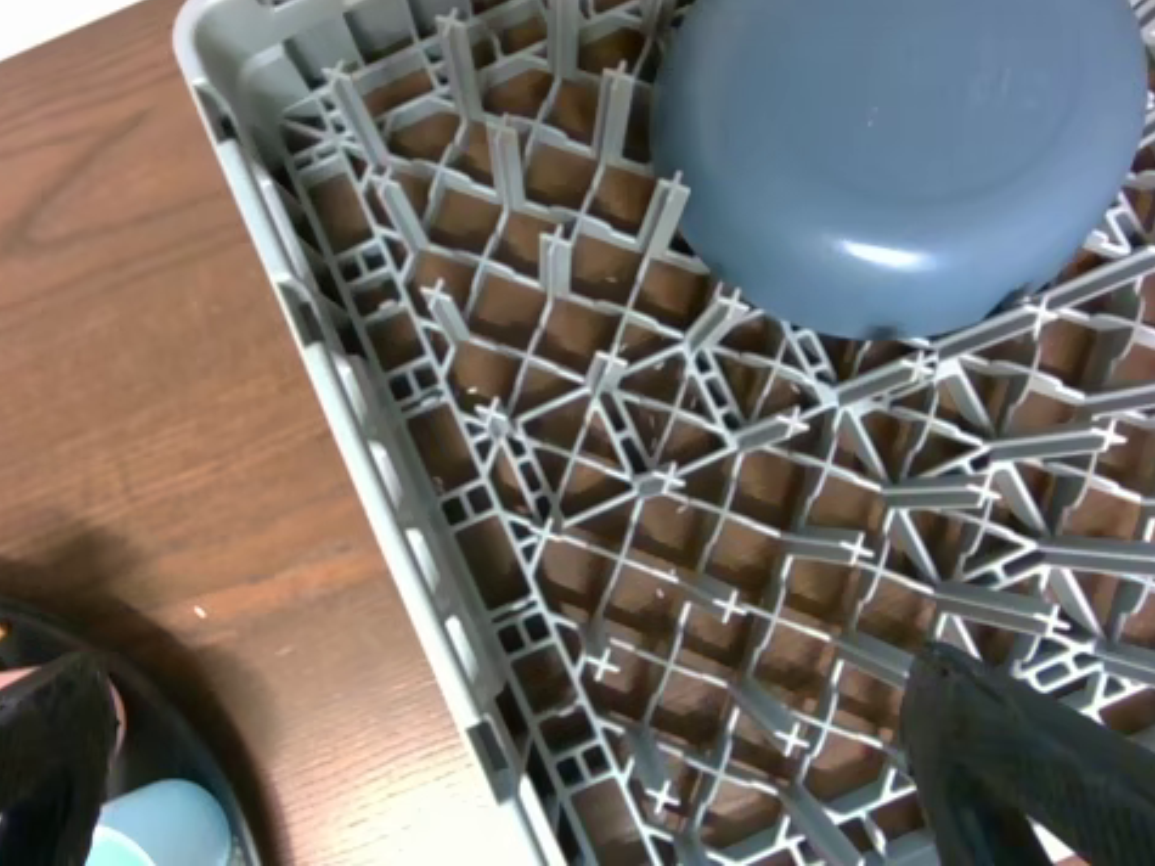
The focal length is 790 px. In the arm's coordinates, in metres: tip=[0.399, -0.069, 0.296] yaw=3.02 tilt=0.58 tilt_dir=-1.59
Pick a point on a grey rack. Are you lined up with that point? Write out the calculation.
Grey rack: pixel (361, 453)
Where the gripper would land: (543, 582)
Gap right in the image: about -0.070 m
Gap up in the image: about 0.054 m
Image right, in the arm's axes = (cos(yaw), sin(yaw)) = (cos(3.02), sin(3.02)) = (-0.993, 0.121)
Image up, in the arm's axes = (-sin(yaw), cos(yaw)) = (-0.121, -0.993)
Move = gap right * image right + gap up * image up = -0.070 * (-0.993, 0.121) + 0.054 * (-0.121, -0.993) = (0.063, -0.062) m
Goal = tip + move = (0.399, -0.069) + (0.063, -0.062) = (0.462, -0.131) m
Distance to move = sqrt(0.063^2 + (-0.062)^2) = 0.088 m
Lined up (within 0.02 m)? 0.088 >= 0.02, so no
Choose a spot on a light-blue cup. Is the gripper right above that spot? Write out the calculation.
Light-blue cup: pixel (159, 828)
Where the gripper would land: (543, 582)
Gap right in the image: about -0.159 m
Gap up in the image: about -0.100 m
Image right, in the arm's axes = (cos(yaw), sin(yaw)) = (cos(3.02), sin(3.02)) = (-0.993, 0.121)
Image up, in the arm's axes = (-sin(yaw), cos(yaw)) = (-0.121, -0.993)
Move = gap right * image right + gap up * image up = -0.159 * (-0.993, 0.121) + (-0.100) * (-0.121, -0.993) = (0.170, 0.080) m
Goal = tip + move = (0.399, -0.069) + (0.170, 0.080) = (0.569, 0.011) m
Distance to move = sqrt(0.170^2 + 0.080^2) = 0.188 m
Lined up (within 0.02 m)? 0.188 >= 0.02, so no
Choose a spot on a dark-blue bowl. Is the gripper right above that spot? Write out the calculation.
Dark-blue bowl: pixel (898, 149)
Where the gripper would land: (543, 582)
Gap right in the image: about 0.141 m
Gap up in the image: about 0.173 m
Image right, in the arm's axes = (cos(yaw), sin(yaw)) = (cos(3.02), sin(3.02)) = (-0.993, 0.121)
Image up, in the arm's axes = (-sin(yaw), cos(yaw)) = (-0.121, -0.993)
Move = gap right * image right + gap up * image up = 0.141 * (-0.993, 0.121) + 0.173 * (-0.121, -0.993) = (-0.161, -0.155) m
Goal = tip + move = (0.399, -0.069) + (-0.161, -0.155) = (0.238, -0.224) m
Distance to move = sqrt((-0.161)^2 + (-0.155)^2) = 0.223 m
Lined up (within 0.02 m)? 0.223 >= 0.02, so no
